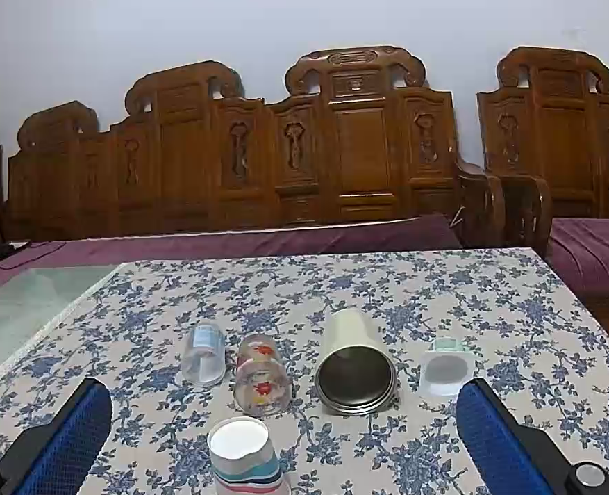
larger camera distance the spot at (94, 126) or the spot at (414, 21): the spot at (94, 126)
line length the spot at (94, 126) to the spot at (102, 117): 0.06 m
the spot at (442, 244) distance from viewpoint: 1.26 m
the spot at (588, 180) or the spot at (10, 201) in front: the spot at (588, 180)
